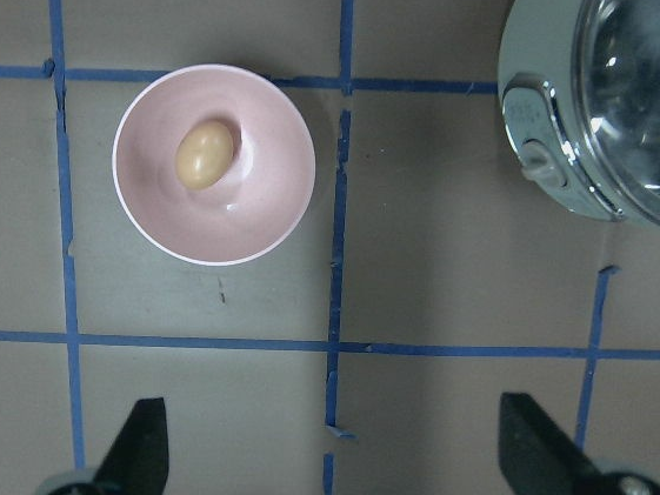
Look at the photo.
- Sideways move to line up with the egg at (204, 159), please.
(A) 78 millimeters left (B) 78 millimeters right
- A
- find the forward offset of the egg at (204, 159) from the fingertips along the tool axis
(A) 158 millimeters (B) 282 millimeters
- B
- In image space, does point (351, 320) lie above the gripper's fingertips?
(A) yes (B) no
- A
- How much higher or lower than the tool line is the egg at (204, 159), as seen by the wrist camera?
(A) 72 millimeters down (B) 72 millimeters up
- B
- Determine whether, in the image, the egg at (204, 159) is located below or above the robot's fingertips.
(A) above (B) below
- A
